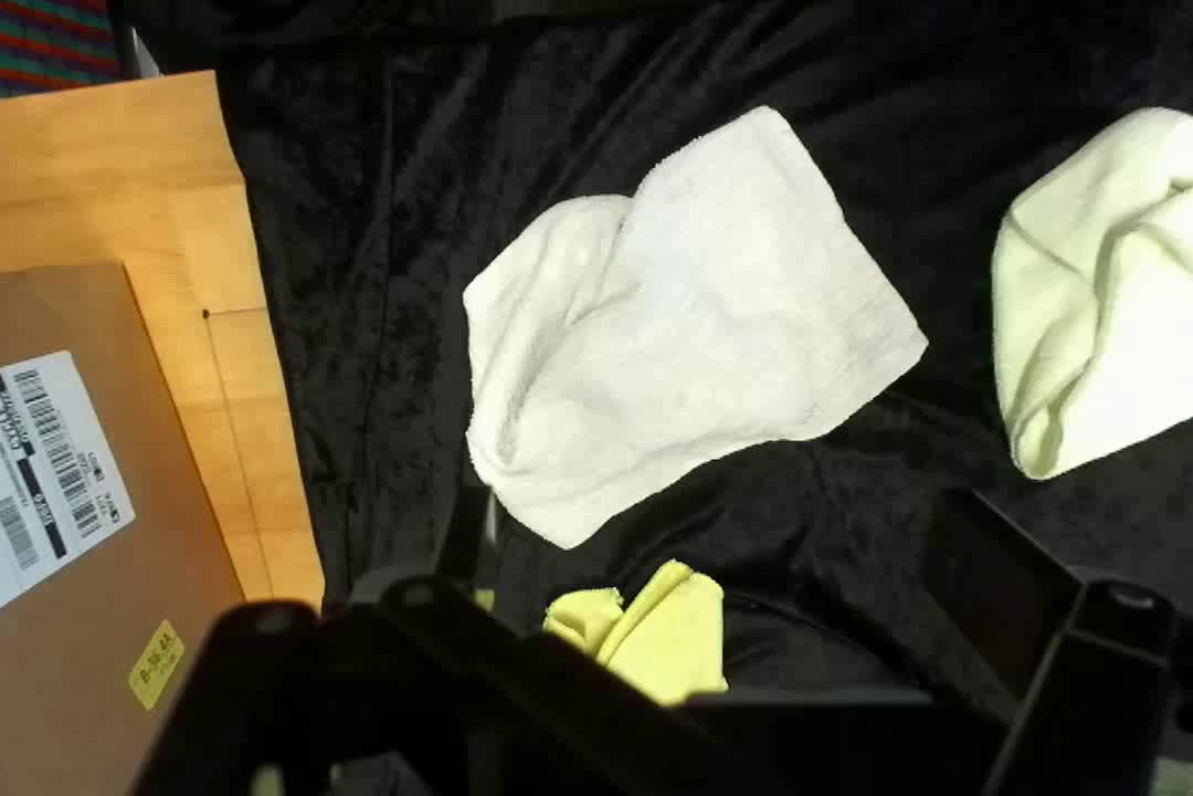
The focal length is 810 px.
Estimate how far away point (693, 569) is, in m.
0.524
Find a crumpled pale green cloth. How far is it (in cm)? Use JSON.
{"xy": [1154, 287], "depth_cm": 44.1}
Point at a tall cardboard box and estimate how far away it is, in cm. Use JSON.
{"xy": [17, 531], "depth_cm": 38.3}
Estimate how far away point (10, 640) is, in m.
0.367
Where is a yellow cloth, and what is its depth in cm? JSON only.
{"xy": [668, 651], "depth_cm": 51.1}
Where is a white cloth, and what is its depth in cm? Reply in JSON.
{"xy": [690, 333], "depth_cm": 45.5}
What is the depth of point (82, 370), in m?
0.455
